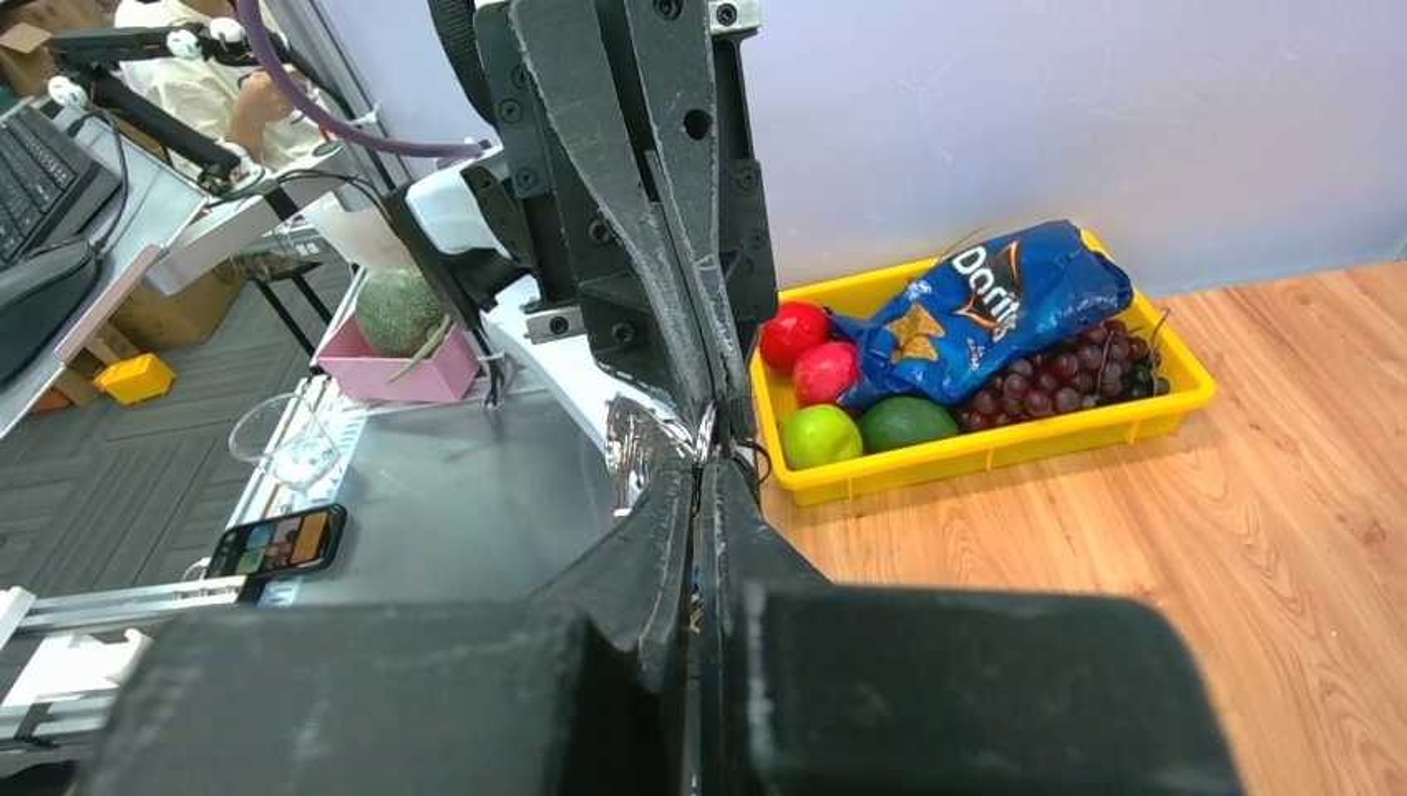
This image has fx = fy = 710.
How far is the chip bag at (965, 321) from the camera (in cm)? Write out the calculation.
Actual size ≈ 23.4 cm
Endpoints: (861, 377), (1103, 250)
Size in pixels = √((1103 - 861)² + (377 - 250)²) = 273 px
Distance from the camera = focal length · actual size / size in pixels = 710 · 23.4 / 273 = 60.9 cm
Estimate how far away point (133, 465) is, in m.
2.212
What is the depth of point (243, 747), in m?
0.031
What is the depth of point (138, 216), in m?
0.439
